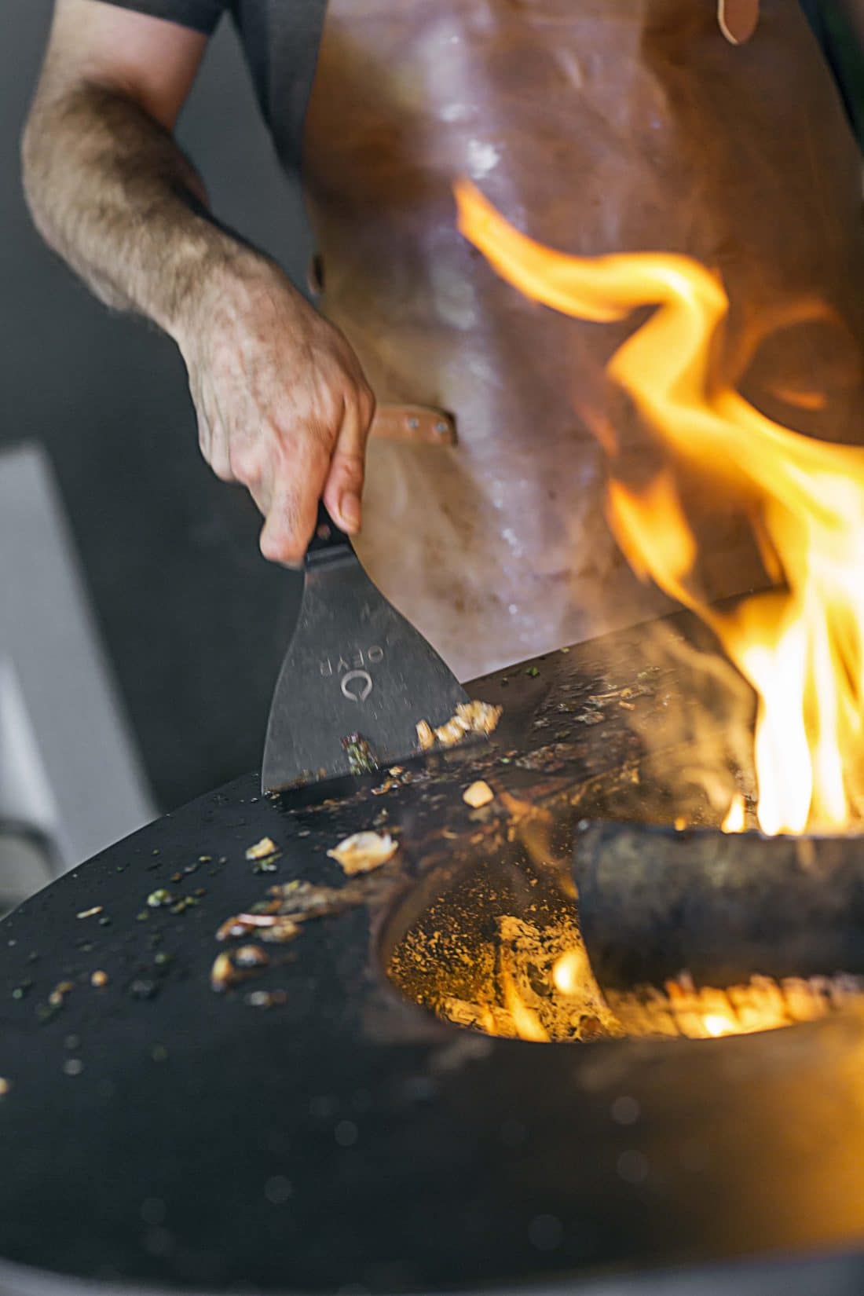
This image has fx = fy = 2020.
Please report the distance between the lens and the metal spatula located at (x=350, y=674). Give it in cm. No need to be exact. Answer: 90 centimetres
Please report the distance between the lens and the food scrap on griddle located at (x=460, y=725). Give it in cm. No need to be exact. Answer: 92 centimetres
Teleop here, how wide is the metal spatula located at (x=350, y=674) so I can set the jaws, in cm? No need to be exact. Answer: 8 centimetres
What is the longest dimension of the food scrap on griddle located at (x=460, y=725), in cm? No need to be exact. Answer: 4 centimetres
